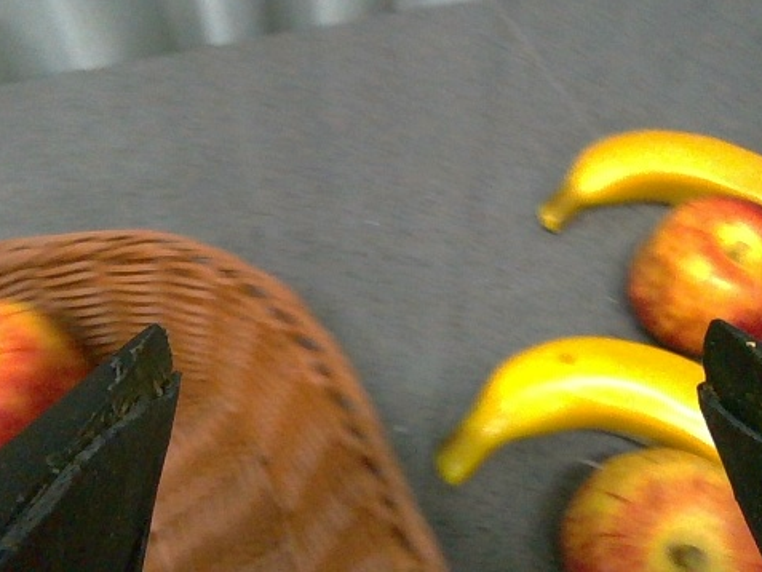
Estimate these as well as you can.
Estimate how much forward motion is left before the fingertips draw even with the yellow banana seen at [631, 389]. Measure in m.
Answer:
Roughly 0.109 m.
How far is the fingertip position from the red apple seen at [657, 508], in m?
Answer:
Roughly 0.155 m.
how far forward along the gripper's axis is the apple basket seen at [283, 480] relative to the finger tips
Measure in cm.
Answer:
Roughly 8.1 cm.
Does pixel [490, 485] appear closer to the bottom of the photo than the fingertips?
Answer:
Yes.
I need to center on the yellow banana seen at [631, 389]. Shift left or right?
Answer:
Right.
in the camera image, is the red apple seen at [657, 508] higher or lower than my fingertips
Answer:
Lower.
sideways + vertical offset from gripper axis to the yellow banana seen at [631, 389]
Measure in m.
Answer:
Right: 0.100 m, down: 0.129 m.
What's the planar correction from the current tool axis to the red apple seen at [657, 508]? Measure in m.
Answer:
Right: 0.085 m, down: 0.120 m.
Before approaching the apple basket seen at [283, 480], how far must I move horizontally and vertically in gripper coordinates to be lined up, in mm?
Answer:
Left: 41 mm, down: 149 mm.
